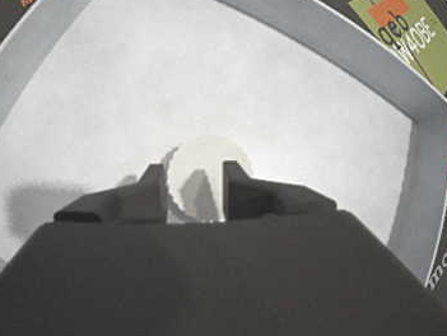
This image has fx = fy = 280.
* **the cap near (202,176) distance from lens:** 13.5 centimetres.
* **nearer the camera, the spot at (55,163) or the spot at (308,120):** The spot at (55,163).
* **depth to the spot at (175,180):** 13.2 centimetres.
* **the tray near (171,78) camera depth:** 15.8 centimetres.
* **the spot at (278,99) camera distance:** 17.2 centimetres.
* **z offset the spot at (438,180) from the spot at (51,109):** 2.2 centimetres.
